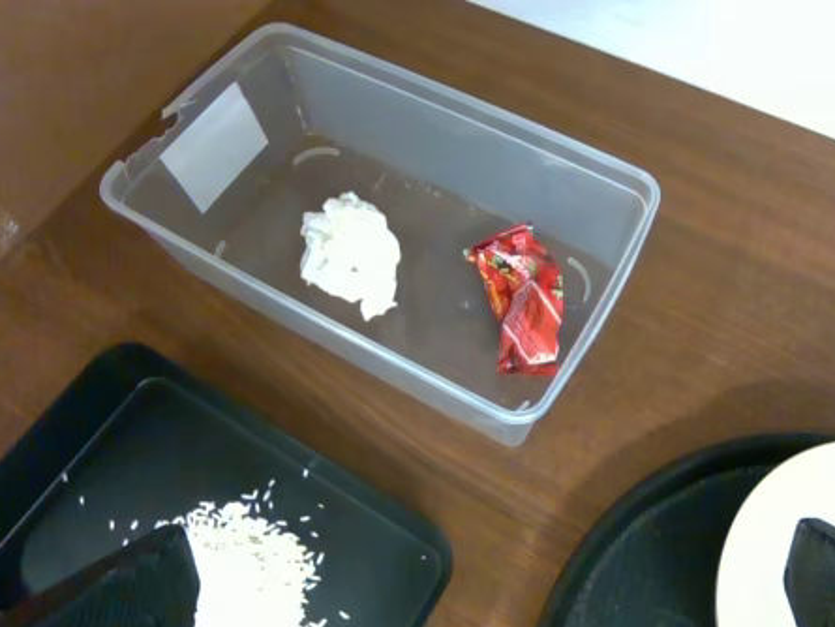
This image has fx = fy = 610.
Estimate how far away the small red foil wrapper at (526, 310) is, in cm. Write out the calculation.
True size ≈ 10.7 cm
Endpoints: (504, 234), (545, 374)
Size in pixels = sqrt((545 - 504)^2 + (374 - 234)^2) = 146 px
Depth = focal length * true size / size in pixels = 610 * 10.7 / 146 = 44.7 cm
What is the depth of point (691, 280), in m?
0.464
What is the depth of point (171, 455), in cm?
39.8
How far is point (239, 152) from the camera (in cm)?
46.2
